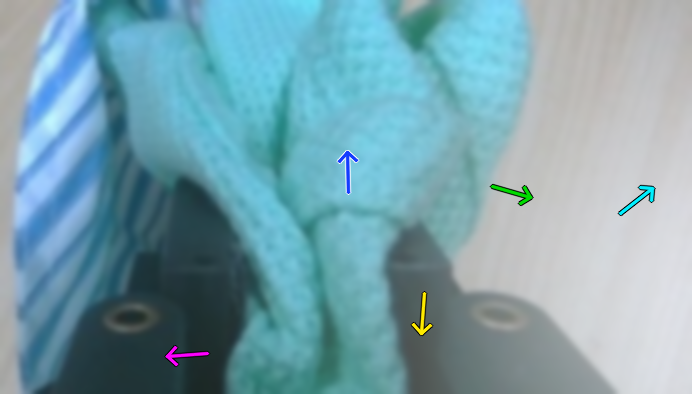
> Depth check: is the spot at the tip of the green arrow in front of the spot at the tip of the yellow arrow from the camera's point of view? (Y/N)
N.
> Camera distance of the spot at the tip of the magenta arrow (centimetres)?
6.7
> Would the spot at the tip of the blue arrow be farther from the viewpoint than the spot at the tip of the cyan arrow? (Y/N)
N.
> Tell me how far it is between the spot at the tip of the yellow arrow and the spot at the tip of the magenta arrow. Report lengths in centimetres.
3.5
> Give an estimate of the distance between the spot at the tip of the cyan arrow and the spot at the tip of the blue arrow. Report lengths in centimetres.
15.9
